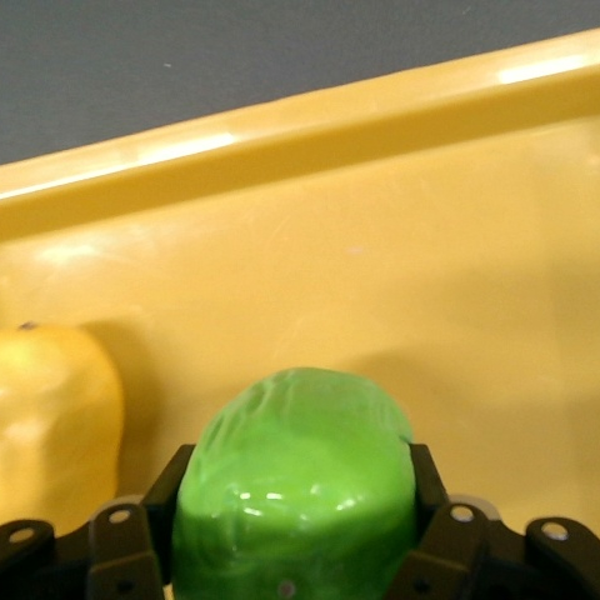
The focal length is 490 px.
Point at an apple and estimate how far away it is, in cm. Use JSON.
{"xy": [298, 475], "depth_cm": 10.8}
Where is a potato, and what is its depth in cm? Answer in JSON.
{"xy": [29, 419], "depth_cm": 15.5}
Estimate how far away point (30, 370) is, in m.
0.159
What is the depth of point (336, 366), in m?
0.206
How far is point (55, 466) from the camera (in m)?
0.159
